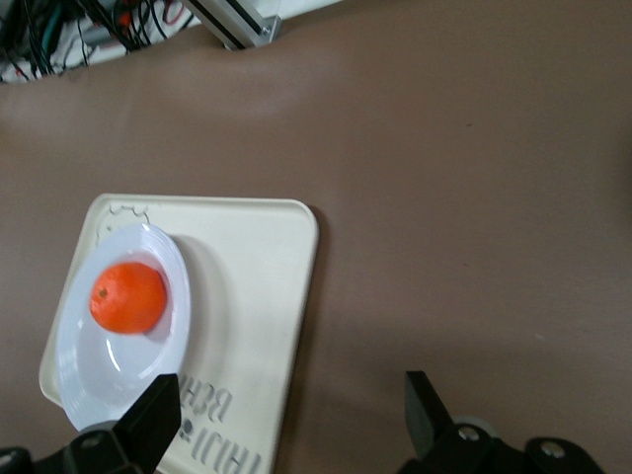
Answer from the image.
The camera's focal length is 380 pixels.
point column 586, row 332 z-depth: 0.225 m
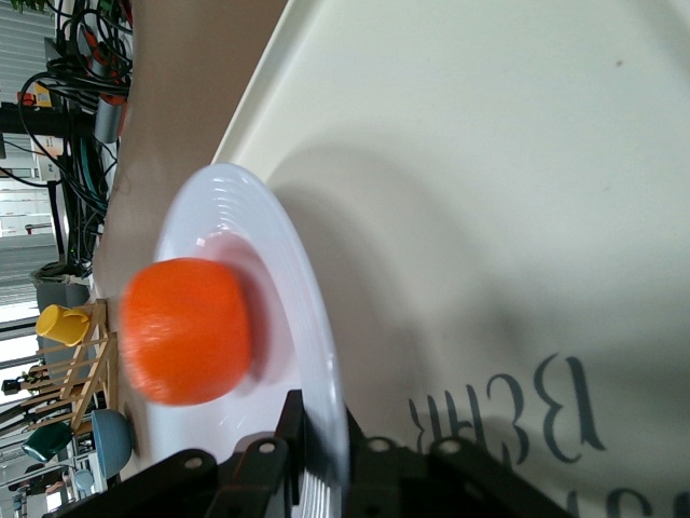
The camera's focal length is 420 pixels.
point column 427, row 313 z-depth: 0.159 m
